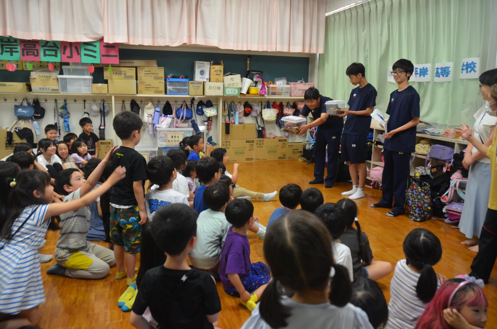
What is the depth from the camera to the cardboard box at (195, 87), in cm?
611.7
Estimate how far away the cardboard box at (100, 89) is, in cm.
567.2
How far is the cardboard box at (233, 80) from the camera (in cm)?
626.2
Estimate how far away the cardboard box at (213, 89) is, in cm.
615.2
